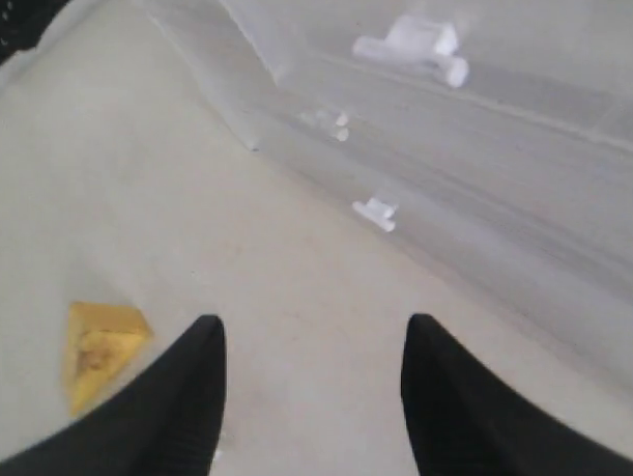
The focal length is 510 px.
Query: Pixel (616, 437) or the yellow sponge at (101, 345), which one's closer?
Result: It looks like pixel (616, 437) is nearer.
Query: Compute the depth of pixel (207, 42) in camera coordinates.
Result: Estimated at 29.8 centimetres.
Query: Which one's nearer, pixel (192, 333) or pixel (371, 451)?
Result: Closer: pixel (192, 333)
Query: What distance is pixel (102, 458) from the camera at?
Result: Pixel (102, 458) sits about 6.4 centimetres away.
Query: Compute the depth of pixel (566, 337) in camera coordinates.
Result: Approximately 23.4 centimetres.
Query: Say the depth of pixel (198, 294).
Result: 36.4 centimetres.
